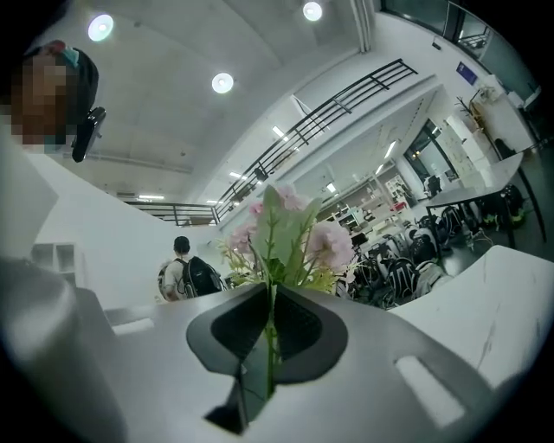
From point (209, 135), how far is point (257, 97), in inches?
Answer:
83.9
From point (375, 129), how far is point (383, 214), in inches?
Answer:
72.2
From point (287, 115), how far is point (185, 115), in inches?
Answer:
144.7
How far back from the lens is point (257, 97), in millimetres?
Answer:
3072
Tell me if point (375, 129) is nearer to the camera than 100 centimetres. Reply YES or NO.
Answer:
NO.
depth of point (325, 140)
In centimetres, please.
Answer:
233.6
